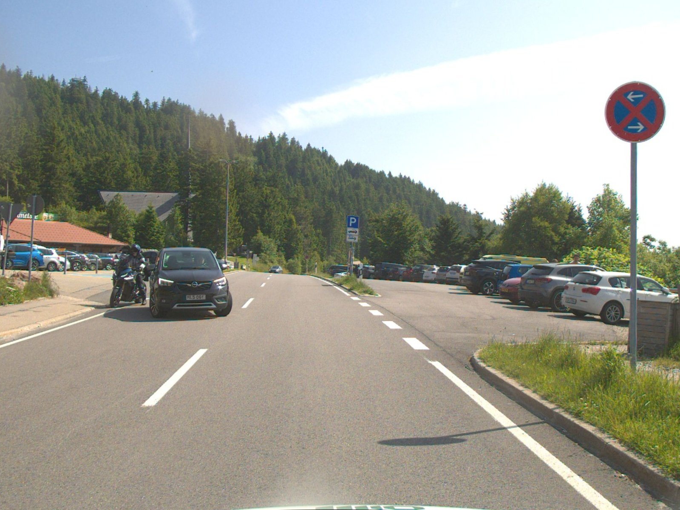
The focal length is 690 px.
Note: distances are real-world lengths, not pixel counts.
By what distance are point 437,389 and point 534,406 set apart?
120cm

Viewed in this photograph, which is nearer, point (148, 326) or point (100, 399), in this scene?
point (100, 399)

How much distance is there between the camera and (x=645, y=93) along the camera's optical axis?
22.8ft

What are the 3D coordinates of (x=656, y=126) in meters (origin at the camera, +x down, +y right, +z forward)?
(-1.23, 3.20, 6.95)

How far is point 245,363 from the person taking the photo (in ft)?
31.1

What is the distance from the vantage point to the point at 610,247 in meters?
34.3

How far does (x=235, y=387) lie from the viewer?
7764mm

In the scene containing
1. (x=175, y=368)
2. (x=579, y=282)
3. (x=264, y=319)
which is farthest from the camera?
(x=579, y=282)

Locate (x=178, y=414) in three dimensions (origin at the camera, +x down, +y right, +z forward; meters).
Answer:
(1.45, -1.54, 6.53)

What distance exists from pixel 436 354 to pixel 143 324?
23.1ft

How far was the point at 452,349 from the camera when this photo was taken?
11.0m

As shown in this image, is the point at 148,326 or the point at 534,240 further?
the point at 534,240

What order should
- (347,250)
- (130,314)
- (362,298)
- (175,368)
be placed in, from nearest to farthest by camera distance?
1. (175,368)
2. (130,314)
3. (362,298)
4. (347,250)

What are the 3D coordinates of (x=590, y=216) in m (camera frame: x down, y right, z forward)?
(-3.07, 21.01, 57.67)

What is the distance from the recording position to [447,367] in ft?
30.3

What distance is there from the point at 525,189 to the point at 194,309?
160ft

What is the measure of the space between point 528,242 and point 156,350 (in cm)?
5103

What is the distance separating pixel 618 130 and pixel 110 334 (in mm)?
9650

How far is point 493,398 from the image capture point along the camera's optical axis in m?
7.30

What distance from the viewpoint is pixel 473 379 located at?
8.42 m

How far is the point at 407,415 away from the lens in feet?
21.4

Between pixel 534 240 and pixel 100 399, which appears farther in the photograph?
pixel 534 240

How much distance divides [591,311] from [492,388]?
13.5 meters
